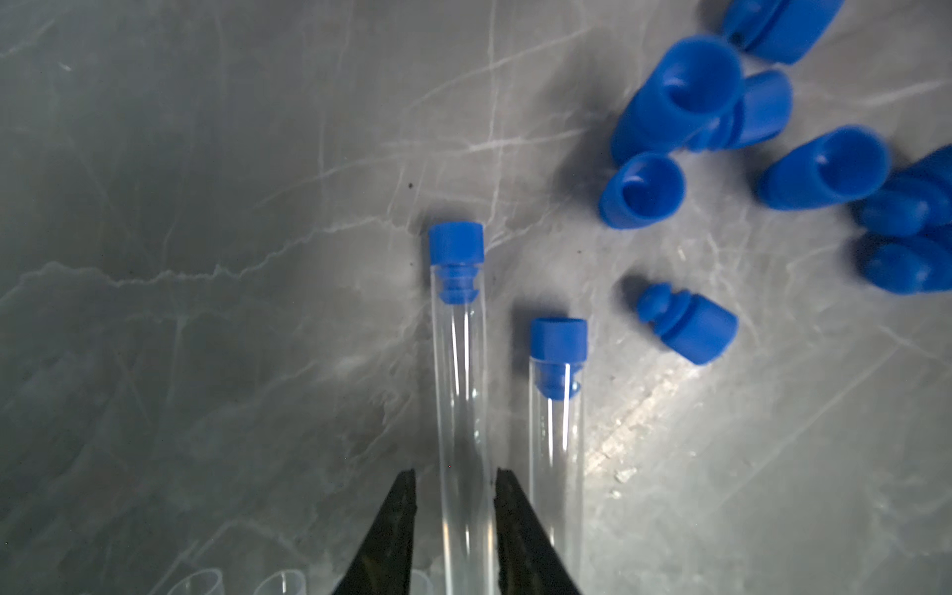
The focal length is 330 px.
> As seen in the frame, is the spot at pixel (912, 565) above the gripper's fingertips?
No
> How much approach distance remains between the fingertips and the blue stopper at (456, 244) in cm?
2.4 centimetres
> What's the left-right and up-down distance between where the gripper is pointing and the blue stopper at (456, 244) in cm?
Left 0.2 centimetres and up 5.9 centimetres
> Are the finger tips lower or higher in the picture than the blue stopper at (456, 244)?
Lower
